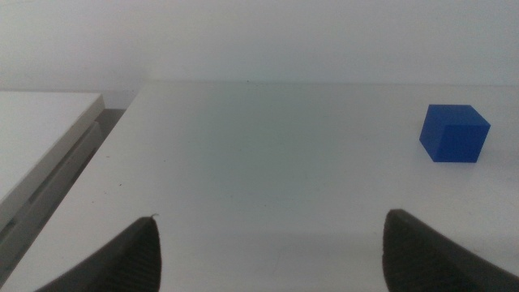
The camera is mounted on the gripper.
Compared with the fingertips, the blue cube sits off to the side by 21.0 cm right.
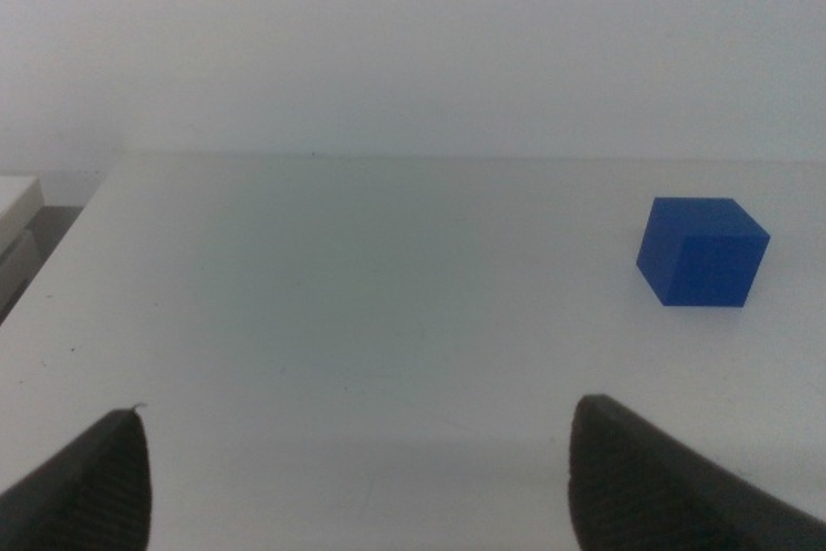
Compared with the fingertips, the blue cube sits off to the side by 20.9 cm right.
